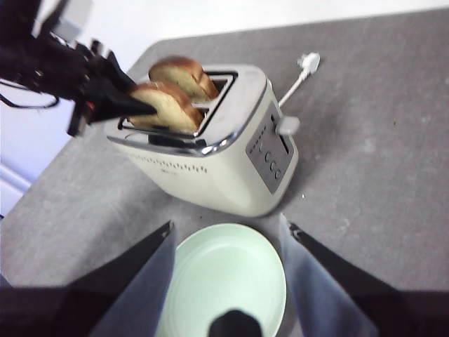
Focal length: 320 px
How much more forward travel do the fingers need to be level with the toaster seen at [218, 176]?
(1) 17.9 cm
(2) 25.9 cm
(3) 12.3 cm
(2)
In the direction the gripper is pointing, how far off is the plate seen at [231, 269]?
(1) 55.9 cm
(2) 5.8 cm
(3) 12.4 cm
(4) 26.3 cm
(4)
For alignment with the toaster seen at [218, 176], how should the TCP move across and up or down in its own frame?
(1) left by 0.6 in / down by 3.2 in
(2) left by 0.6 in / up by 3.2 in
(1)
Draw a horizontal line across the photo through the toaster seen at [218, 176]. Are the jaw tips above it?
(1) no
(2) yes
(1)
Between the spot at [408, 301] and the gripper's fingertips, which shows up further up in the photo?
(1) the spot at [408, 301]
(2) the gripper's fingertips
(2)
